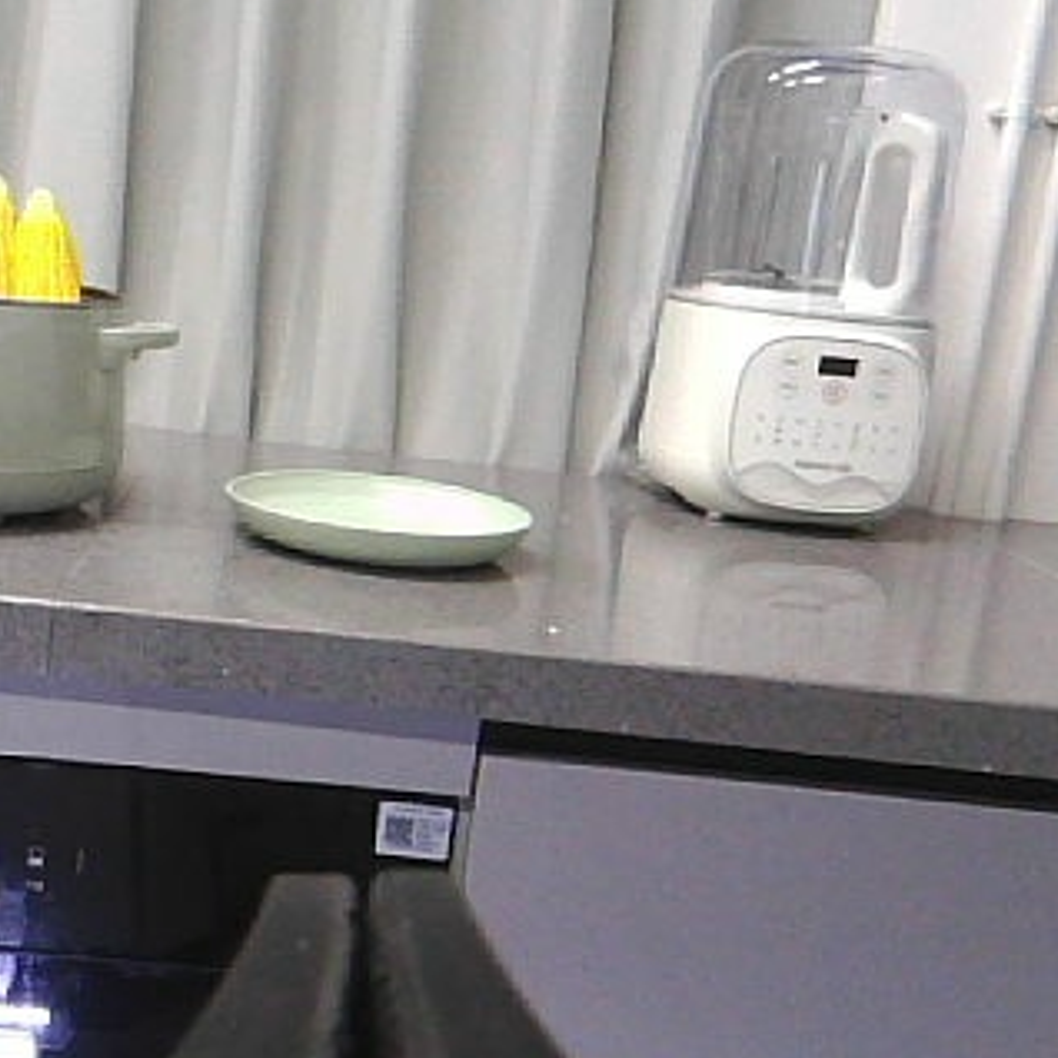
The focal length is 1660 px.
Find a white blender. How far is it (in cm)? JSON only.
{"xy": [803, 287], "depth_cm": 131.5}
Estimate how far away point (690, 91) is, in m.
1.397
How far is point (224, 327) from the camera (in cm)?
143.0
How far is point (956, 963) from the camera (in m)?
0.905
